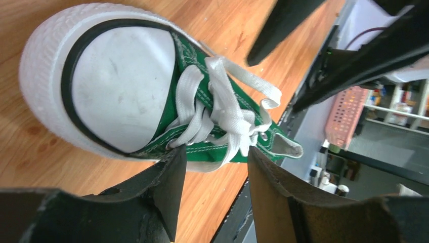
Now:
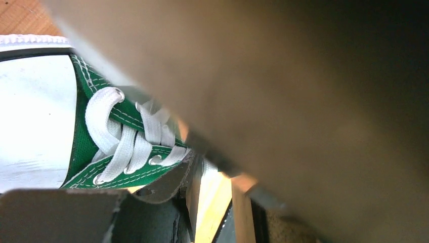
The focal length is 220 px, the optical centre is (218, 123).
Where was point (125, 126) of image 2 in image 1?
[198, 101]
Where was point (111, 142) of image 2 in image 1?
[188, 112]
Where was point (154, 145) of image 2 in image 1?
[215, 124]
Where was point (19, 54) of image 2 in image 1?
[143, 23]
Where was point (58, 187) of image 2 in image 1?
[143, 145]
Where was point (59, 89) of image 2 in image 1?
[164, 58]
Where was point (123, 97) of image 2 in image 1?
[203, 77]
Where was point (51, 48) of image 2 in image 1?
[159, 23]
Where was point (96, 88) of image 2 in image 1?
[186, 64]
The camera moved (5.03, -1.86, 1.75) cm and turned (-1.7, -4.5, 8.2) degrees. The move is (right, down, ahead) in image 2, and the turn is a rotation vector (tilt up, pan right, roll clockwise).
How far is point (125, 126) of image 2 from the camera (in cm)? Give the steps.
Match in image 1: (198, 101)
Lens distortion: small
Corrected for the turn = (198, 101) rotated by (1.7, 4.5, -8.2) degrees = (212, 96)
Parallax in x = 212 - 125 = 87 px
Pixels from centre = 212 - 218 = -6 px
Depth = (focal length * move right - pixels from centre * move ahead) / parallax = (220 * 5.03 - (-6) * 1.75) / 87 = (1106.6 - (-10.5)) / 87 = 1117.1 / 87 = 12.8 cm
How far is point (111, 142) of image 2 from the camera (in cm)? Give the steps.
Match in image 1: (188, 112)
Lens distortion: small
Corrected for the turn = (188, 112) rotated by (1.7, 4.5, -8.2) degrees = (204, 109)
Parallax in x = 204 - 111 = 93 px
Pixels from centre = 204 - 218 = -14 px
Depth = (focal length * move right - pixels from centre * move ahead) / parallax = (220 * 5.03 - (-14) * 1.75) / 93 = (1106.6 - (-24.5)) / 93 = 1131.1 / 93 = 12.2 cm
